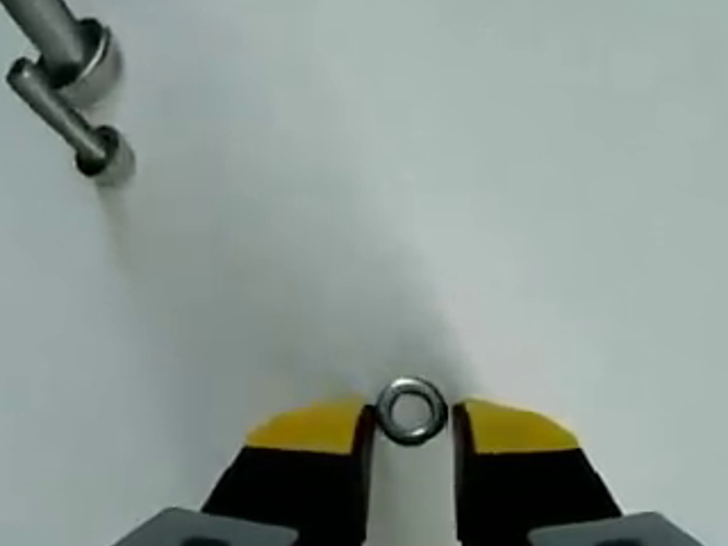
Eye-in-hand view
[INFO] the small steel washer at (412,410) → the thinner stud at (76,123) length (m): 0.131
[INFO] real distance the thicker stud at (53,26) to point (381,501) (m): 0.187
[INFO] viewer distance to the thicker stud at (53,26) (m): 0.128
